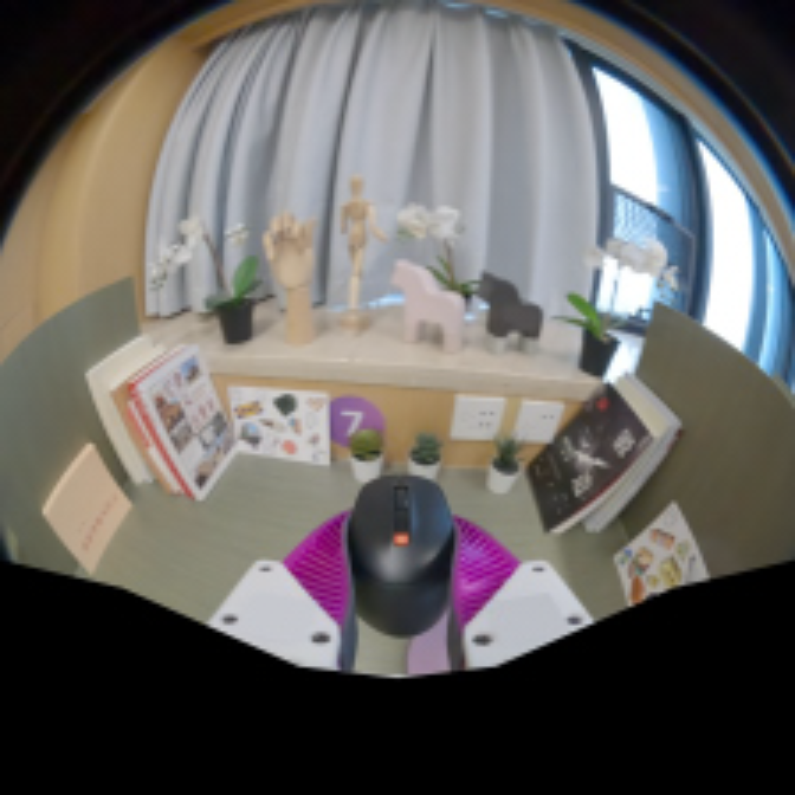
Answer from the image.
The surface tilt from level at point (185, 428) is 78°.
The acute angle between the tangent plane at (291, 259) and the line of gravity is 7°.
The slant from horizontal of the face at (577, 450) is 63°.
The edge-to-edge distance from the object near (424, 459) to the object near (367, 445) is 2 inches.
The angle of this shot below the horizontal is 30°.
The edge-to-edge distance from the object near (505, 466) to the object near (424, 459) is 4 inches.
